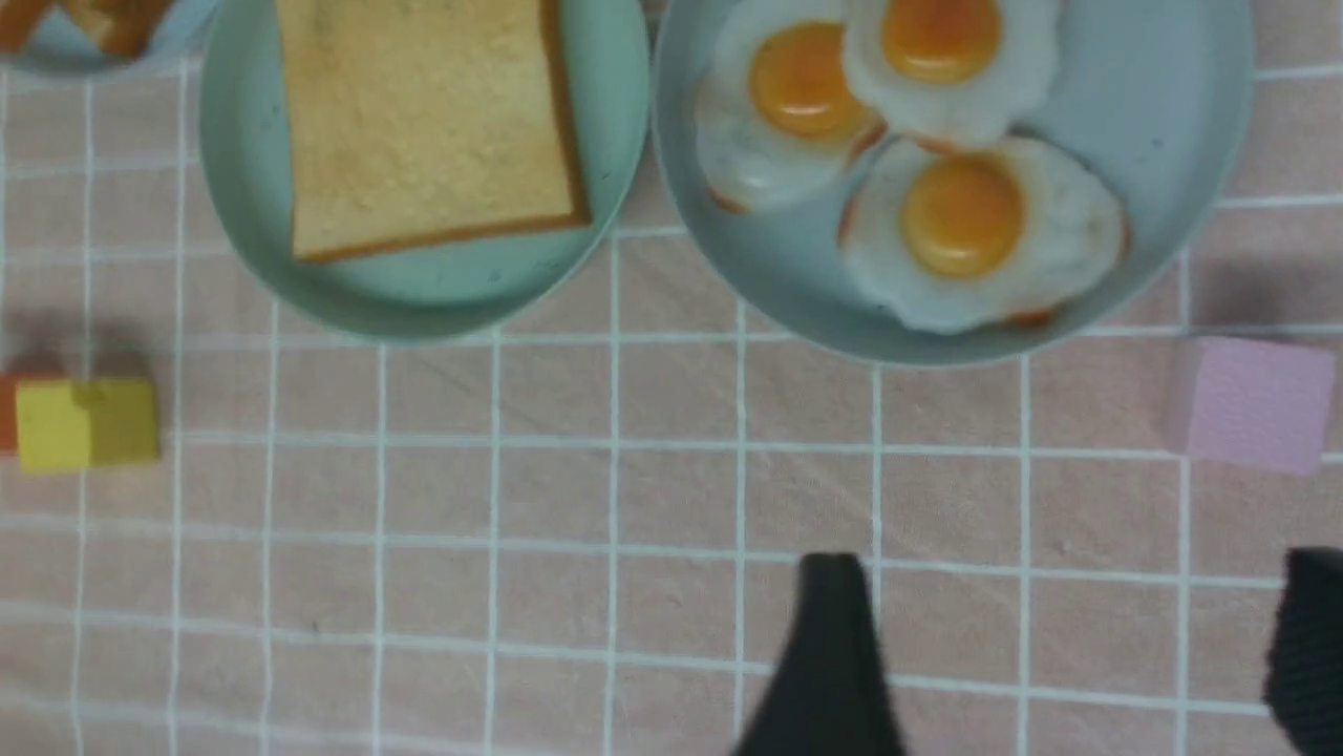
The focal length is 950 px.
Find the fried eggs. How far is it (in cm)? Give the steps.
Position in the image: (960, 214)
Opposite edges: (838, 240), (1126, 231)
Apparent span = sqrt((1126 - 838)^2 + (240 - 231)^2) = 288 px
Physical span ≈ 8.9 cm
Distance from the camera = focal length * physical span / apparent span = 950 * 8.9 / 288 = 29.4 cm
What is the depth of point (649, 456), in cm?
34.8
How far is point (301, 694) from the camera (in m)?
0.384
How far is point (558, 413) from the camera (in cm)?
35.8
